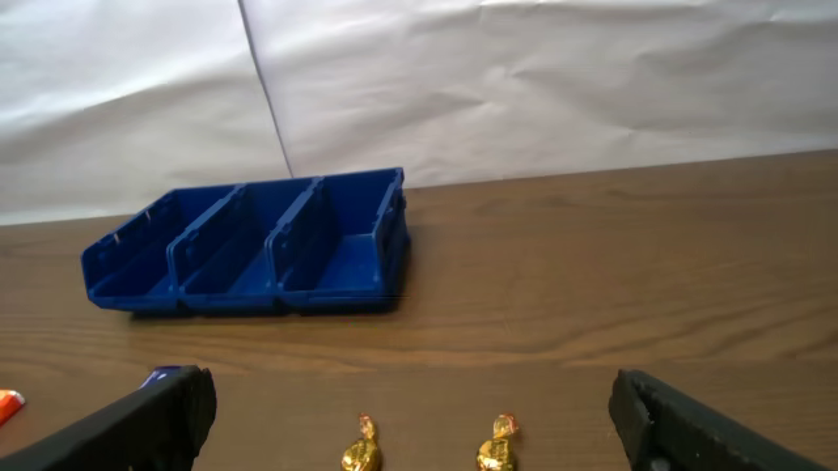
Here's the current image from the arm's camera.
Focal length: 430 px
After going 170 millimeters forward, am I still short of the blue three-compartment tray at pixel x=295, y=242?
yes
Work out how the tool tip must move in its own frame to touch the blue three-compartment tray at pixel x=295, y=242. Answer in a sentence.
Using the gripper's own axes, the move from the fingertips to the blue three-compartment tray at pixel x=295, y=242 is 120 millimeters left, 121 millimeters down and 280 millimeters forward.
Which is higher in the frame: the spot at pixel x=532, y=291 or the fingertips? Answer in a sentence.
In the frame, the spot at pixel x=532, y=291 appears higher than the fingertips.
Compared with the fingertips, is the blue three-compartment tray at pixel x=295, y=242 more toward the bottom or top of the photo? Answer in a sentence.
The blue three-compartment tray at pixel x=295, y=242 is nearer the top of the photo than the fingertips.
